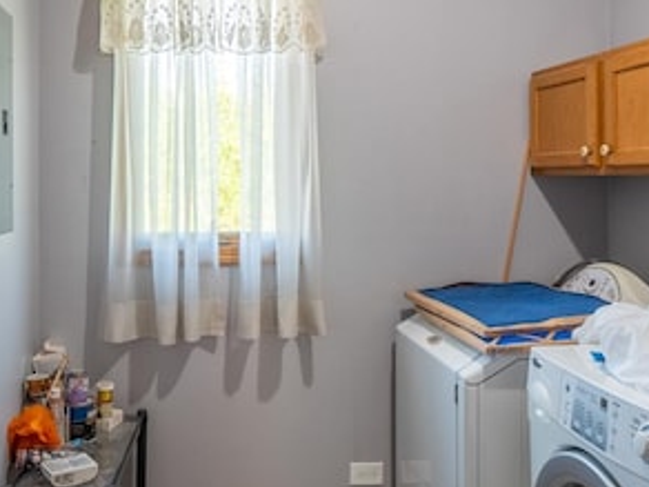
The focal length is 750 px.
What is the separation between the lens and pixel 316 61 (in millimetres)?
2848

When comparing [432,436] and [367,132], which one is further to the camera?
[367,132]

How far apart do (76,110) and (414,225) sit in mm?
1356

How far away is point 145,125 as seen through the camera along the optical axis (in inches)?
106

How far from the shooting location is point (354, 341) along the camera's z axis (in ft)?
9.76

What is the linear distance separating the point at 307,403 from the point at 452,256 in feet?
2.63

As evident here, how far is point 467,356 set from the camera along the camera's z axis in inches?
89.3

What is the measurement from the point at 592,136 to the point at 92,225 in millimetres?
1813

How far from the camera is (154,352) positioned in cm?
287

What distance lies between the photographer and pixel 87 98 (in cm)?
276

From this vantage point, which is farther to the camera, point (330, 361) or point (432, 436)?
point (330, 361)

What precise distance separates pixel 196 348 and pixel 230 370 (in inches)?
6.0

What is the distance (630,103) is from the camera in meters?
2.28

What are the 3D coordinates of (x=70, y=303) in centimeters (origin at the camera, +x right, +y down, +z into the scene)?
(-93, 21, 281)

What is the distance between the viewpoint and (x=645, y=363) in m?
1.71

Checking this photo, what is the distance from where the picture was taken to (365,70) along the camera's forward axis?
2.89 metres

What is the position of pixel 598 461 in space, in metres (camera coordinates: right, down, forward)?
(0.59, 0.46, 1.66)

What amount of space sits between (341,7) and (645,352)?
1.74m

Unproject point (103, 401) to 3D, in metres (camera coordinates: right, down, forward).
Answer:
(-0.75, 0.53, 2.63)

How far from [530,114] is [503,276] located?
2.17 ft
